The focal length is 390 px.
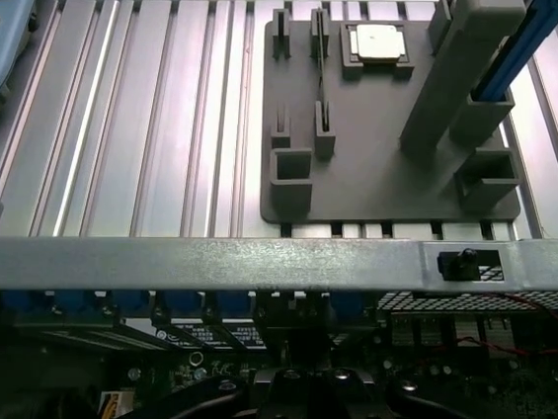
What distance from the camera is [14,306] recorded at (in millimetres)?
148

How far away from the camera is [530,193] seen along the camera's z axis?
317mm

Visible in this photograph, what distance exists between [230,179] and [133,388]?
0.170 metres

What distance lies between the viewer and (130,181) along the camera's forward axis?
12.90 inches

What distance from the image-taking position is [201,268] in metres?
0.118

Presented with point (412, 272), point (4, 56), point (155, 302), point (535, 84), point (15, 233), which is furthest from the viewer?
point (535, 84)

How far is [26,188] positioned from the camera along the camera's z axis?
32.5 cm

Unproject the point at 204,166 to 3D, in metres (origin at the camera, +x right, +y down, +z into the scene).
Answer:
(-0.063, -0.036, 0.333)

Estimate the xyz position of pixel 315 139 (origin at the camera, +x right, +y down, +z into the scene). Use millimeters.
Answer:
(30, -57, 320)

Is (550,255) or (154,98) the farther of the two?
(154,98)

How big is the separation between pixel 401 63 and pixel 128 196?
10.46 inches

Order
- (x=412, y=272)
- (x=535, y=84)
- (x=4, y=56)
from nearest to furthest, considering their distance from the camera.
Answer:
(x=412, y=272), (x=4, y=56), (x=535, y=84)

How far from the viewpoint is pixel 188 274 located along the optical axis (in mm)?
117

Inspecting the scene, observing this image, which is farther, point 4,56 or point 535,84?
point 535,84

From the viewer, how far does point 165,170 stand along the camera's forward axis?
33.1 centimetres

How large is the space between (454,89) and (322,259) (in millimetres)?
200

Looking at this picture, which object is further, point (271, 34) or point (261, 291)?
point (271, 34)

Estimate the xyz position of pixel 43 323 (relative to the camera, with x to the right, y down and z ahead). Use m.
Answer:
(-0.093, 0.045, 0.154)

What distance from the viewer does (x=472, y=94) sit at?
0.998 feet

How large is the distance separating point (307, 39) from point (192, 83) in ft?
0.397

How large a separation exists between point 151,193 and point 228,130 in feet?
0.282

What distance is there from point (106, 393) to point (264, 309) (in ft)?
0.441

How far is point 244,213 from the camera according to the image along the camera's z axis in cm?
31.3
